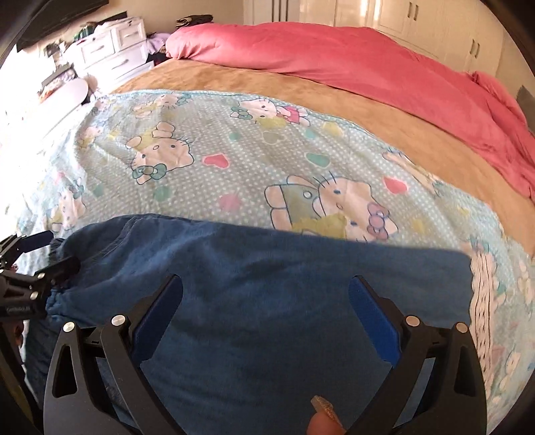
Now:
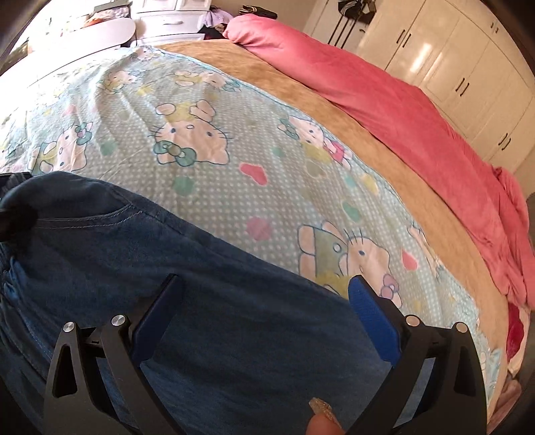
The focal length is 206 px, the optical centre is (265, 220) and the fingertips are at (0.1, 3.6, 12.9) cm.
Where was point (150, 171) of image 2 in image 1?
[135, 193]
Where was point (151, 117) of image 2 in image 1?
[124, 153]
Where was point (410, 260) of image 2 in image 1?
[396, 183]
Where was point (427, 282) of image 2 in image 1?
[423, 200]
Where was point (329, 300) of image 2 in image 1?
[312, 243]
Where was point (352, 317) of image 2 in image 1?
[338, 251]
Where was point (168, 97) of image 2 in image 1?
[133, 132]
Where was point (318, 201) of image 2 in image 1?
[280, 162]
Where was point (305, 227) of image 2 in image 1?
[271, 187]
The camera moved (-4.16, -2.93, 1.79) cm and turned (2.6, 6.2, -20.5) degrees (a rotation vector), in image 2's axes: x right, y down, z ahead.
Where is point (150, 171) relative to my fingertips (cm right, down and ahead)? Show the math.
Same point in image 1: (135, 193)
Lens distortion: too large to triangulate
Depth by eye ≈ 16.0 cm
Right of the camera ≈ -10.3 cm
Down from the camera ≈ -4.4 cm
From the fingertips = (right, down, depth) - fingertips = (-10.3, -4.4, 16.0) - (0.1, 3.6, 12.9) = (-10.4, -8.0, 3.1) cm
Between the fingers? no
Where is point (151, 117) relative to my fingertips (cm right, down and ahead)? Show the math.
Same point in image 1: (124, 153)
Lens distortion: too large to triangulate
Depth by eye ≈ 19.6 cm
Right of the camera ≈ -13.7 cm
Down from the camera ≈ -12.4 cm
From the fingertips = (right, down, depth) - fingertips = (-13.7, -12.4, 19.6) - (0.1, 3.6, 12.9) = (-13.8, -16.0, 6.7) cm
Between the fingers? no
